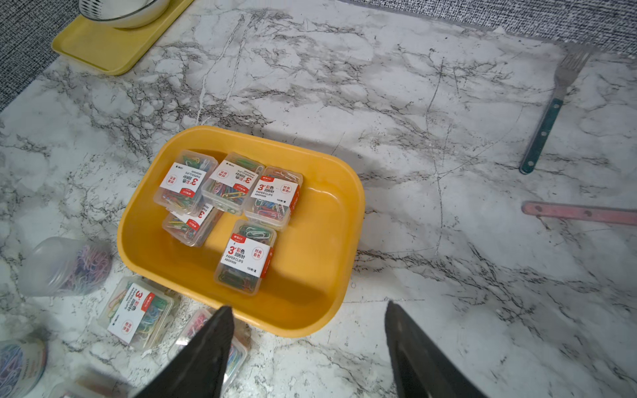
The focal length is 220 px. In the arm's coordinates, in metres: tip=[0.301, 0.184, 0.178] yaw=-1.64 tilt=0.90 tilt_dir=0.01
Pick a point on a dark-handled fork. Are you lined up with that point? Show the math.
Dark-handled fork: at (551, 117)
Going straight down, the gripper lands at: (322, 311)
Gap right in the picture ~ 0.301 m
Gap up in the picture ~ 0.216 m
Picture right, in the arm's axes = (cos(yaw), sin(yaw)) = (cos(-1.64), sin(-1.64)) = (-0.069, -0.998)
Picture up, in the arm's axes = (-sin(yaw), cos(yaw)) = (0.998, -0.069)
Move = gap right * picture right + gap up * picture up = 0.301 * (-0.069, -0.998) + 0.216 * (0.998, -0.069) = (0.195, -0.315) m
Target = tip + move = (0.301, 0.184) + (0.195, -0.315) = (0.496, -0.131) m
Length of the move = sqrt(0.195**2 + (-0.315)**2) = 0.370 m
Lined up (within 0.02 m)? 0.370 >= 0.02, so no
